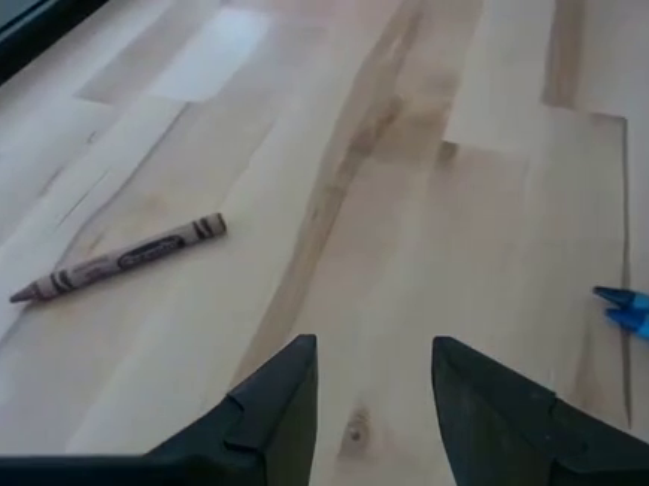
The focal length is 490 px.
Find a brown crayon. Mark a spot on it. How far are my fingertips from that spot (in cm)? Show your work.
Where the fingertips would meet: at (377, 357), depth ≈ 11.0 cm
Brown crayon: at (121, 258), depth ≈ 20.4 cm
Ahead = object depth - fingertip depth = 20.4 - 11.0 = 9.4 cm
Right of the fingertips ≈ -9.9 cm
Down from the fingertips ≈ -2.5 cm
Total distance = sqrt(ahead^2 + right^2 + down^2) = sqrt(9.4^2 + (-9.9)^2 + (-2.5)^2) = 13.9 cm
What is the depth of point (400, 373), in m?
0.172
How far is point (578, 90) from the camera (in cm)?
26.3
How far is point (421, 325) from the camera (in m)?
0.182
